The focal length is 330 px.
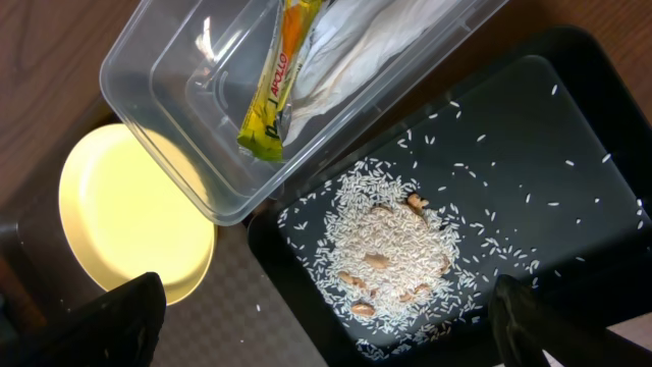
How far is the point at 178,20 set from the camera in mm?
213

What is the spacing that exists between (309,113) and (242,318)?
0.707 ft

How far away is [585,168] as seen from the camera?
23.1 centimetres

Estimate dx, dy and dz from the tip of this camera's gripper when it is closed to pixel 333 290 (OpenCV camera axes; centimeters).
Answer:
(1.0, 6.3, 20.6)

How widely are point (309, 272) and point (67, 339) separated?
0.25 metres

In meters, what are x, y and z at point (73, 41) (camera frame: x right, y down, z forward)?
(-0.250, -0.141, 0.328)

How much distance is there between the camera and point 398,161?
0.866ft

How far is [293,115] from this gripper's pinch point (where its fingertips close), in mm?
179

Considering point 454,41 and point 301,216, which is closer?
point 454,41

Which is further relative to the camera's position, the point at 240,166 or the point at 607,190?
the point at 240,166

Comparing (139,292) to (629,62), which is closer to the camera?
(139,292)

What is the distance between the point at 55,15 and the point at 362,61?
319 mm

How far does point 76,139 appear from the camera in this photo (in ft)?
1.14

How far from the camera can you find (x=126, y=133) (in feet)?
1.04

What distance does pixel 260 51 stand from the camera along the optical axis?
27.5 cm

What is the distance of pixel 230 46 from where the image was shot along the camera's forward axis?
10.96 inches

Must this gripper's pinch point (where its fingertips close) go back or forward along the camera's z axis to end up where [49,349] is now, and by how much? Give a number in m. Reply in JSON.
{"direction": "back", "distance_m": 0.033}

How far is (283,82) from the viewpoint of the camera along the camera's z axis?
241mm

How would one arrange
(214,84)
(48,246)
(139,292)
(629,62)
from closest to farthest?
(139,292)
(629,62)
(214,84)
(48,246)

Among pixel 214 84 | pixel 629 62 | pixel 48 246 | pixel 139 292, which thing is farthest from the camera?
pixel 48 246

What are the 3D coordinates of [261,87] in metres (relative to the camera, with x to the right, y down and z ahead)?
(-0.045, -0.069, 0.240)

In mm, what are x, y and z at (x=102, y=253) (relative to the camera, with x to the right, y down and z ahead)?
(-241, 78, 358)

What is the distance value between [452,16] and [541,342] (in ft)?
0.73

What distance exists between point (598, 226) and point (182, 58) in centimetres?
32.6

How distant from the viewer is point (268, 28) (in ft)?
0.88

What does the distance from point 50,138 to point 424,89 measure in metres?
0.39

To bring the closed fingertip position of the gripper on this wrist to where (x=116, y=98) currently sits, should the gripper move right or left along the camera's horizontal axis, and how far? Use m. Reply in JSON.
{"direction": "left", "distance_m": 0.130}
